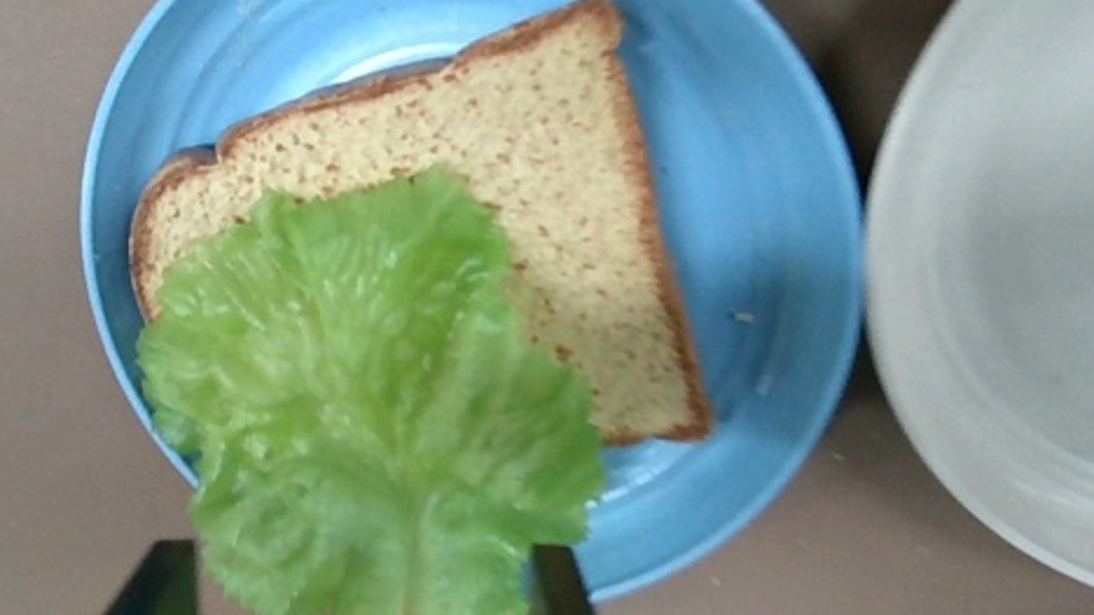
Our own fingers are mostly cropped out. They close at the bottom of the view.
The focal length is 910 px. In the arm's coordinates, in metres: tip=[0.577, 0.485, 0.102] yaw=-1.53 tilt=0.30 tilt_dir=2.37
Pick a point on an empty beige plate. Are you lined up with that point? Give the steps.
Empty beige plate: at (1053, 305)
Where the gripper would land: (439, 419)
Error right in the picture ≈ 0.146 m
Error up in the picture ≈ 0.026 m
Picture right, in the arm's axes = (cos(yaw), sin(yaw)) = (cos(-1.53), sin(-1.53)) = (0.041, -0.999)
Picture up, in the arm's axes = (-sin(yaw), cos(yaw)) = (0.999, 0.041)
Move = error right · picture right + error up · picture up = 0.146 · (0.041, -0.999) + 0.026 · (0.999, 0.041) = (0.032, -0.145) m
Target = tip + move = (0.577, 0.485) + (0.032, -0.145) = (0.609, 0.340) m
Distance to move = √(0.032² + (-0.145)²) = 0.148 m
Lined up (within 0.02 m)? 0.148 ≥ 0.02, so no
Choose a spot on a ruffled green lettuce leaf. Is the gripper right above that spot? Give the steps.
Ruffled green lettuce leaf: at (377, 445)
Where the gripper would land: (439, 419)
Error right in the picture ≈ -0.016 m
Error up in the picture ≈ -0.010 m
Picture right, in the arm's axes = (cos(yaw), sin(yaw)) = (cos(-1.53), sin(-1.53)) = (0.041, -0.999)
Picture up, in the arm's axes = (-sin(yaw), cos(yaw)) = (0.999, 0.041)
Move = error right · picture right + error up · picture up = -0.016 · (0.041, -0.999) + (-0.010) · (0.999, 0.041) = (-0.011, 0.016) m
Target = tip + move = (0.577, 0.485) + (-0.011, 0.016) = (0.566, 0.501) m
Distance to move = √((-0.011)² + 0.016²) = 0.019 m
Lined up (within 0.02 m)? 0.019 < 0.02, so yes
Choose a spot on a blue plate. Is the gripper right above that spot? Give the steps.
Blue plate: at (772, 164)
Where the gripper would land: (439, 419)
Error right in the picture ≈ 0.077 m
Error up in the picture ≈ 0.061 m
Picture right, in the arm's axes = (cos(yaw), sin(yaw)) = (cos(-1.53), sin(-1.53)) = (0.041, -0.999)
Picture up, in the arm's axes = (-sin(yaw), cos(yaw)) = (0.999, 0.041)
Move = error right · picture right + error up · picture up = 0.077 · (0.041, -0.999) + 0.061 · (0.999, 0.041) = (0.064, -0.074) m
Target = tip + move = (0.577, 0.485) + (0.064, -0.074) = (0.641, 0.411) m
Distance to move = √(0.064² + (-0.074)²) = 0.098 m
Lined up (within 0.02 m)? 0.098 ≥ 0.02, so no
